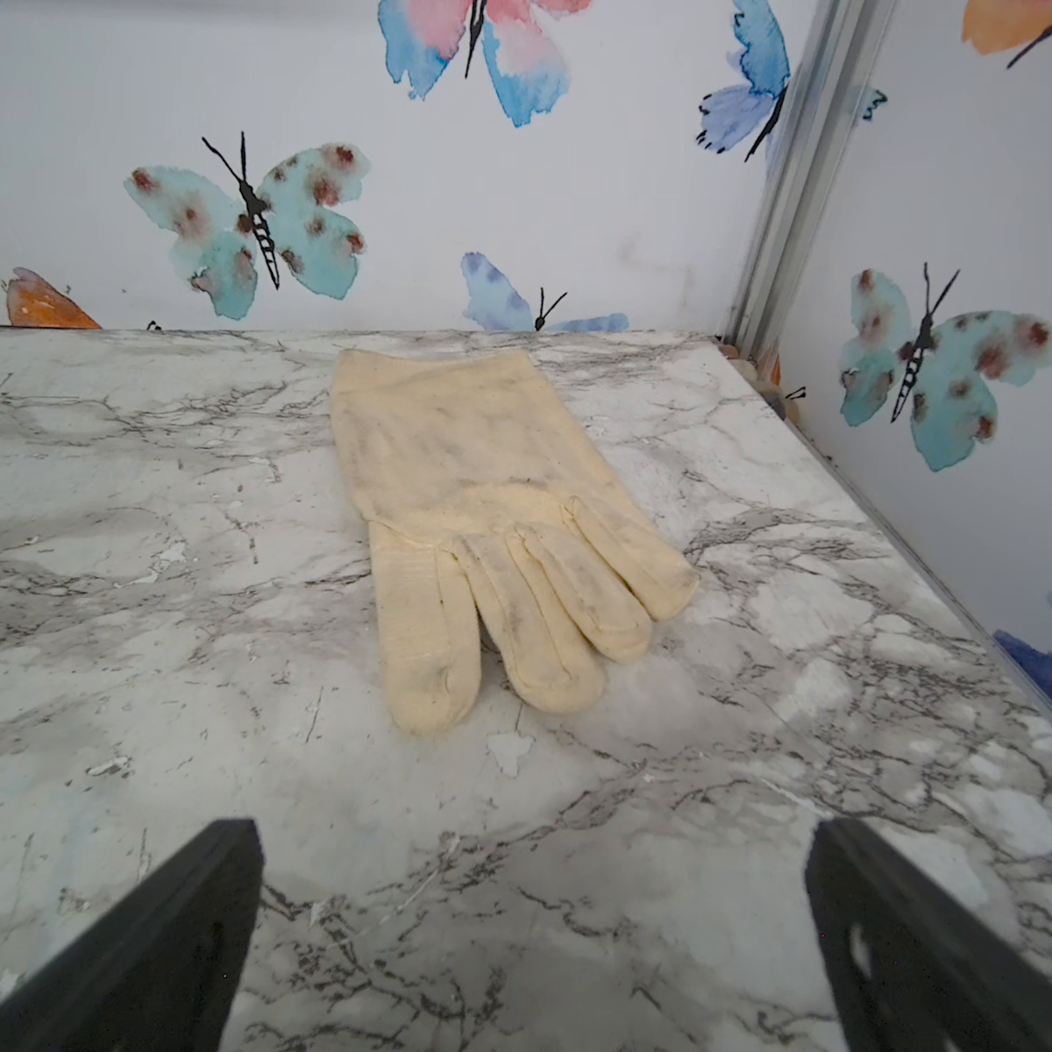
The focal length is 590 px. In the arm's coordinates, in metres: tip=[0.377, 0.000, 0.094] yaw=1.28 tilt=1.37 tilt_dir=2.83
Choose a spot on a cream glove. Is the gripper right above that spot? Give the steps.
Cream glove: at (507, 523)
Spot straight below the gripper: (494, 1023)
Gap right in the picture ≈ -0.002 m
Gap up in the picture ≈ 0.162 m
Picture right, in the arm's axes = (cos(yaw), sin(yaw)) = (cos(1.28), sin(1.28)) = (0.287, 0.958)
Picture up, in the arm's axes = (-sin(yaw), cos(yaw)) = (-0.958, 0.287)
Move = gap right · picture right + gap up · picture up = -0.002 · (0.287, 0.958) + 0.162 · (-0.958, 0.287) = (-0.156, 0.045) m
Target = tip + move = (0.377, 0.000) + (-0.156, 0.045) = (0.221, 0.045) m
Length of the move = √((-0.156)² + 0.045²) = 0.162 m
Lined up (within 0.02 m)? 0.162 ≥ 0.02, so no
